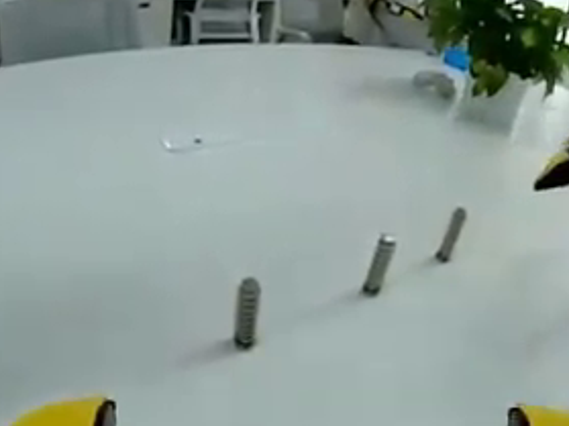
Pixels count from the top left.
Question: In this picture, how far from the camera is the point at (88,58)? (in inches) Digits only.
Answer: 37.1

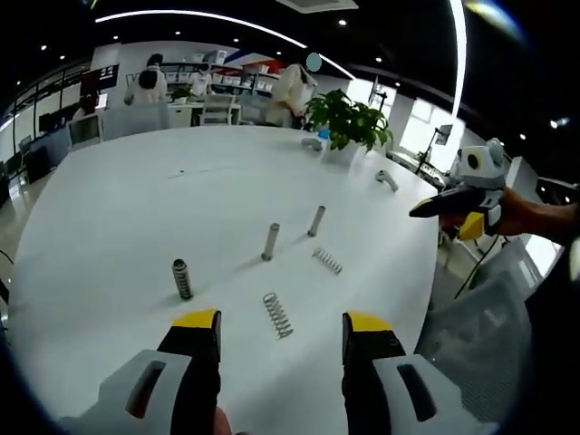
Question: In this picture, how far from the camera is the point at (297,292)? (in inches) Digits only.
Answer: 9.3

